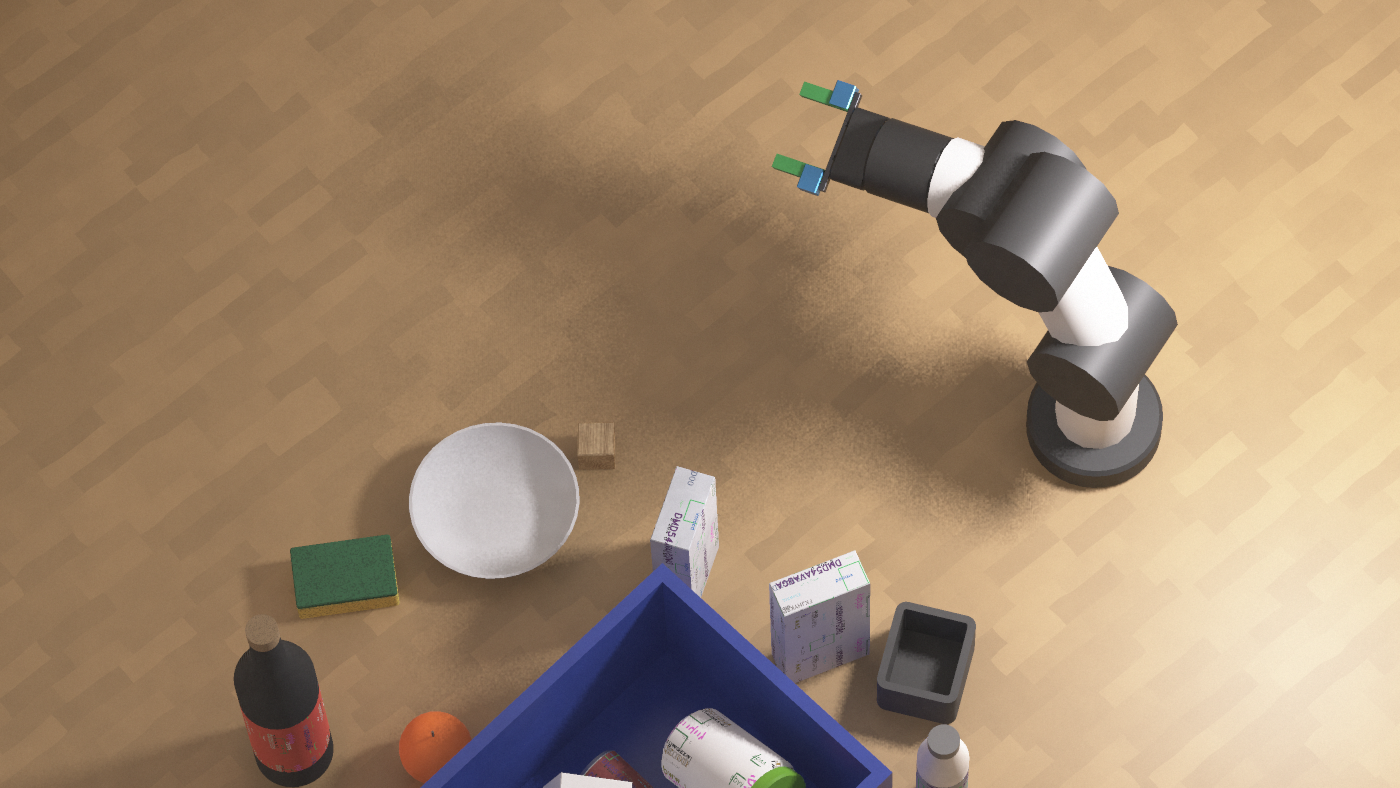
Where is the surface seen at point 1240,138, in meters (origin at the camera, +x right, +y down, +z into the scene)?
(0.546, -0.258, 5.165)

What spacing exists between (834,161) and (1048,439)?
37.5 cm

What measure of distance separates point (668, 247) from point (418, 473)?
360mm

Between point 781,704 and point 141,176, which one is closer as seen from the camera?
point 781,704

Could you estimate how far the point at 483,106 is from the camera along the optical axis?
520.4 centimetres

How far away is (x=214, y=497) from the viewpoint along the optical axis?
16.486 feet

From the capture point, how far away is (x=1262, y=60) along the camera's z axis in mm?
5203

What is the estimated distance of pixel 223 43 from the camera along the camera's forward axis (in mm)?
5243

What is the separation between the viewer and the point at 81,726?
4.925m

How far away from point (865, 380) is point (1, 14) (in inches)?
38.64

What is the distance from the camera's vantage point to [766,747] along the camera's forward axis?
4.766 metres

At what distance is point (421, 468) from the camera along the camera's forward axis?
498.9 centimetres

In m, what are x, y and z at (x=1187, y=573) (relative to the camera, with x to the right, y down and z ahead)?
(0.473, 0.174, 4.963)

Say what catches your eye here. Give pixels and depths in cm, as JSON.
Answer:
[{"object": "bottle", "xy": [282, 707], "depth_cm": 471.9}]

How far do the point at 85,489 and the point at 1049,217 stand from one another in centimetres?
102.0

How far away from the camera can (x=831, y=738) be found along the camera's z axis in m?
4.724

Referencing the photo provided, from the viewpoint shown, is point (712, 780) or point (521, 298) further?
point (521, 298)

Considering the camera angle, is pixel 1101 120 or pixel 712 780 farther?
pixel 1101 120
